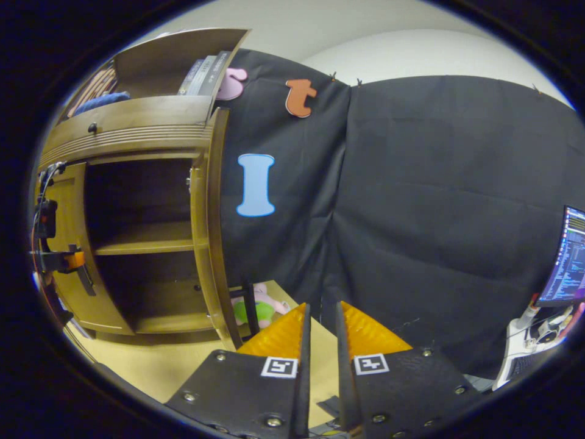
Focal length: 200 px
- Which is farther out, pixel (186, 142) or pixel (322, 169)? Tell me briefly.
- Farther: pixel (322, 169)
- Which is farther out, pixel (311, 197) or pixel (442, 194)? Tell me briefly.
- Farther: pixel (311, 197)
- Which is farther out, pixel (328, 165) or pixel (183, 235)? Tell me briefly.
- Farther: pixel (328, 165)
